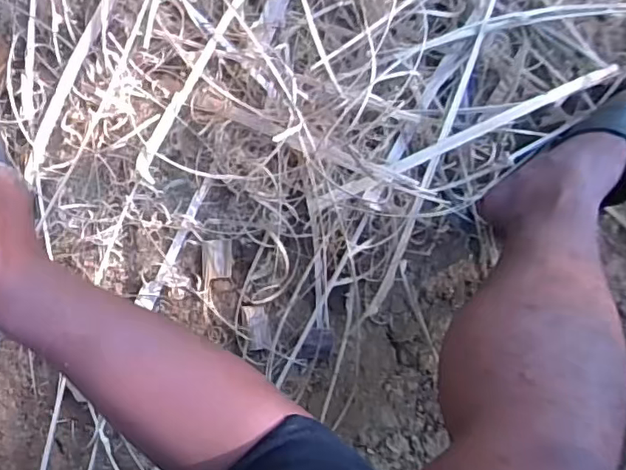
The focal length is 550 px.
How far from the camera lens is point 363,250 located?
70.3cm

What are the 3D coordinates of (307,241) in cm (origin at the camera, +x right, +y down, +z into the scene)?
(-1.3, 0.8, 69.4)

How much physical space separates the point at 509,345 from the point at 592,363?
5.9cm

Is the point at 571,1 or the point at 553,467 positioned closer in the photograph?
the point at 553,467

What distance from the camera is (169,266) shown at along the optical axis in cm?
66.6

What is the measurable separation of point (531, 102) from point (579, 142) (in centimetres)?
6.9

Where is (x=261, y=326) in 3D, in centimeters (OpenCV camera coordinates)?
(-7.0, 11.7, 69.4)

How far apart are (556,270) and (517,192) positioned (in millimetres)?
134

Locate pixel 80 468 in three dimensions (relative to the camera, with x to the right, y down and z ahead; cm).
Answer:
(-30.8, 31.0, 66.5)

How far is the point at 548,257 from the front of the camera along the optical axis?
585 mm

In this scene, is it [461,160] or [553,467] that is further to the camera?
[461,160]

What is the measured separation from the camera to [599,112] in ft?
2.38

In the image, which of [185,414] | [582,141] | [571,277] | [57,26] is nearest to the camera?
[185,414]

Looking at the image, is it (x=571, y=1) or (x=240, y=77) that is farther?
(x=571, y=1)

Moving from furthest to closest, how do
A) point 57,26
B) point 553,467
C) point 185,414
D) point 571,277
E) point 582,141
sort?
point 582,141 > point 57,26 > point 571,277 > point 553,467 > point 185,414

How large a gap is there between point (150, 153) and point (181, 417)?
372 mm

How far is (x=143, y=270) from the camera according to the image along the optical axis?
669mm

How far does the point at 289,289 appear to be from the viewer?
0.71 meters

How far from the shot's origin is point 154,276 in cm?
67.0

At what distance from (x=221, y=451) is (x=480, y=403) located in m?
0.23

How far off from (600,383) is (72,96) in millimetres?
609

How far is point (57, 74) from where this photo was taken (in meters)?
0.63

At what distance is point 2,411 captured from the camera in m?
0.65
